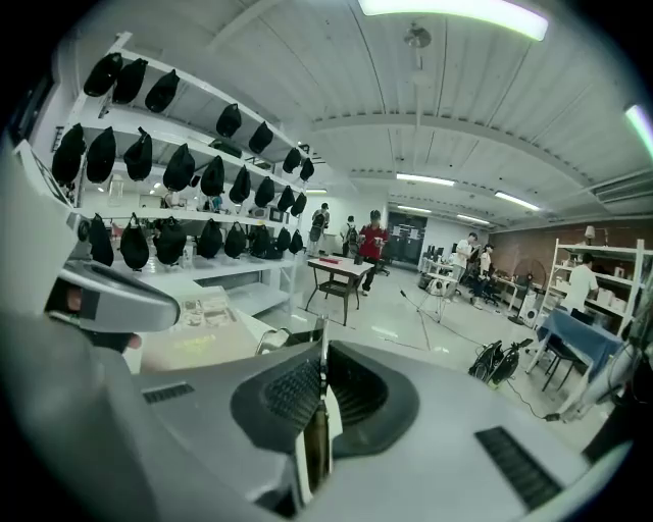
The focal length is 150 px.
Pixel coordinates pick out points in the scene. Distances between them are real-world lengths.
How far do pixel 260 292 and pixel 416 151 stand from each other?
3586mm

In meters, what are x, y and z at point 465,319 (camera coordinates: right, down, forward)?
(2.419, 0.976, 2.122)

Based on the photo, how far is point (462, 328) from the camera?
1835 millimetres

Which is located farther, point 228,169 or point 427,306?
point 427,306

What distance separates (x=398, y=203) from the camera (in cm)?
452.9

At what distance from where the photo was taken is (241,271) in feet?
3.848

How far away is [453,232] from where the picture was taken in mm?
4122

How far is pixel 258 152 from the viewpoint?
1015 millimetres

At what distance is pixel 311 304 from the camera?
2.150 metres

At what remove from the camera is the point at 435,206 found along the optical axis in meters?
4.130

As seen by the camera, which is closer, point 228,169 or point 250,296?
point 228,169

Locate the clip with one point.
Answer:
(316,449)

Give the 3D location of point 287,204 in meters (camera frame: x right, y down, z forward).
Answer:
(-0.407, -0.585, 1.416)

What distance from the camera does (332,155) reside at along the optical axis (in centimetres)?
306.7

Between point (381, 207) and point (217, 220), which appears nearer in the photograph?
point (217, 220)

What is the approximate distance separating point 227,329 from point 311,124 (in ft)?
10.084

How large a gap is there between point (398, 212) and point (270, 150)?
4279 millimetres

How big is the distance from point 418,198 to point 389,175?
1453 mm
